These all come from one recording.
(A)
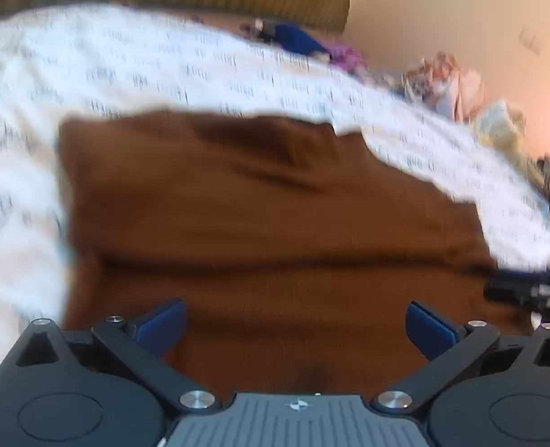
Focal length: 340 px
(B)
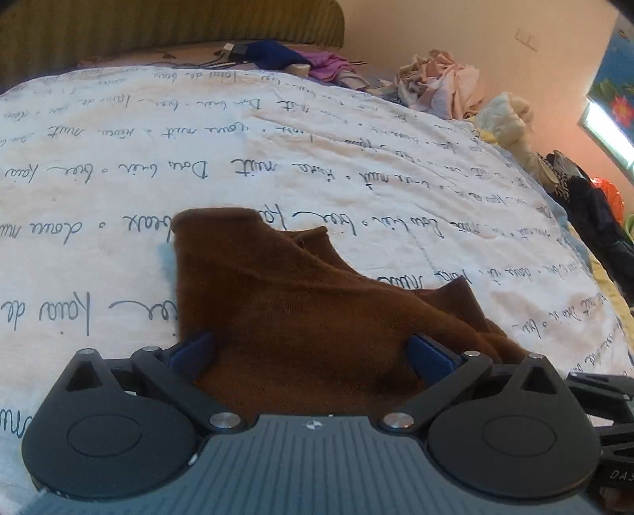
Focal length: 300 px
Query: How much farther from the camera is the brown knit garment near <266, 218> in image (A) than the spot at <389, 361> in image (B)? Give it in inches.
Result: 3.4 inches
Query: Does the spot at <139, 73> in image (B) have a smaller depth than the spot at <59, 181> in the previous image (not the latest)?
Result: no
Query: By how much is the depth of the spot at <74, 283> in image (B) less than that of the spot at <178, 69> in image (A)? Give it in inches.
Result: 9.0 inches
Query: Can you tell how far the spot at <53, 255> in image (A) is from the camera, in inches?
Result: 5.8 inches
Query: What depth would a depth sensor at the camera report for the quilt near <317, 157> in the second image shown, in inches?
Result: 11.4 inches
